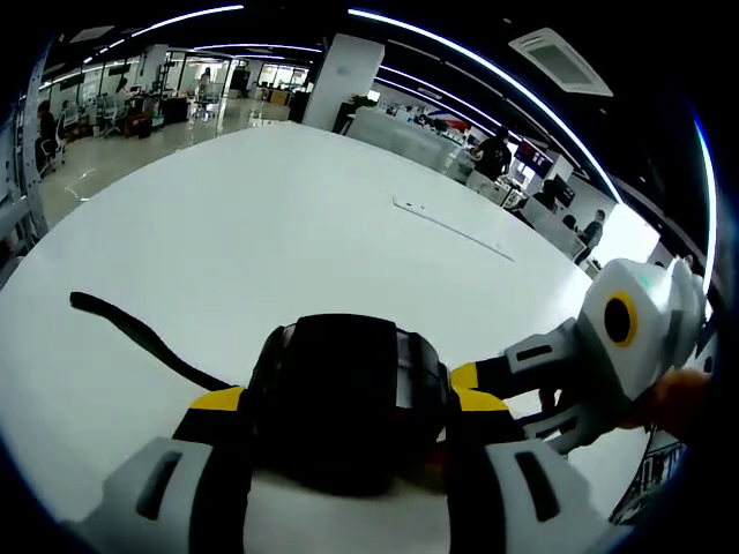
Comparing how far the round black tape measure located at <346, 357> and the surface at <433, 231> are from the camera, the farther is the surface at <433, 231>.
Measured from the camera, the surface at <233, 104> is 385.8 cm away.
The photo places the surface at <297, 137> at a depth of 61.0 cm.
The surface at <475, 157> lies at roughly 256.5 cm from the camera.
The surface at <335, 139> and the surface at <460, 140> differ in depth, and the closer of them is the surface at <335, 139>.
The camera is separated from the surface at <525, 233> by 79.5 cm.
